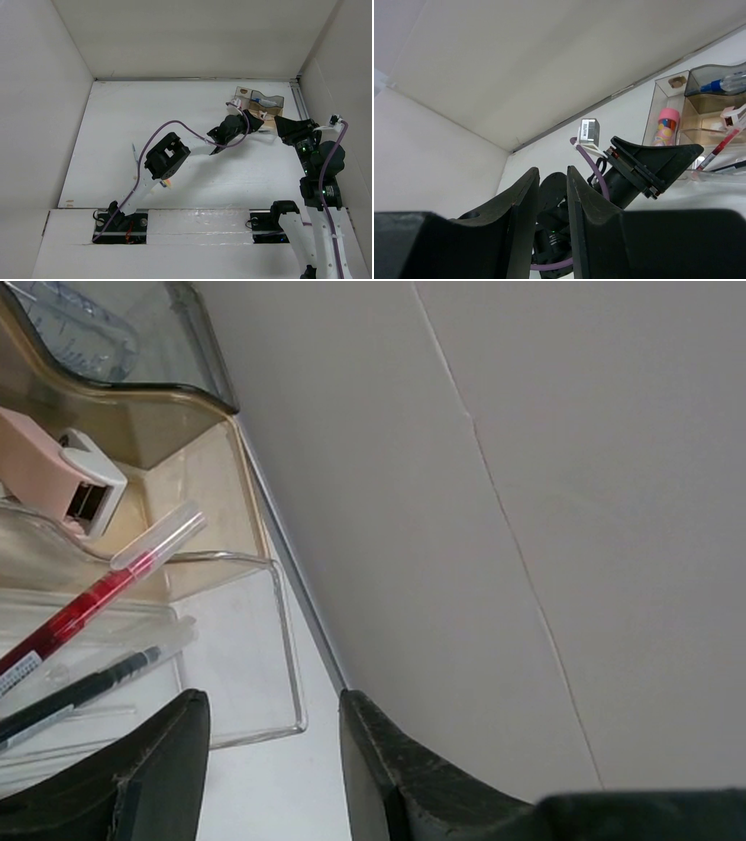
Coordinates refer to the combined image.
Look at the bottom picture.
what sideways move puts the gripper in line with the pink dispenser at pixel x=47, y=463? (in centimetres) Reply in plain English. In the left-right direction, the pink dispenser at pixel x=47, y=463 is displaced from the claw by 7.9 cm left.
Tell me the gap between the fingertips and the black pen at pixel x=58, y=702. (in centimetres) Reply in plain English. Straight-line range from the fingertips to the black pen at pixel x=58, y=702: 10.4 cm.
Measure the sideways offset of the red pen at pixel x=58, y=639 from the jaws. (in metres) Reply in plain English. The off-center distance of the red pen at pixel x=58, y=639 from the gripper centerline is 0.071 m left.
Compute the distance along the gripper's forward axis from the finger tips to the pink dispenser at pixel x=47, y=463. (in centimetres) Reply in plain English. Depth-wise, along the approach, the pink dispenser at pixel x=47, y=463 lies in front of the fingers by 8.8 cm.
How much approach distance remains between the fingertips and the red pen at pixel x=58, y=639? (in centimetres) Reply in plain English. The remaining forward travel before the fingers are even with the red pen at pixel x=58, y=639 is 3.3 cm.
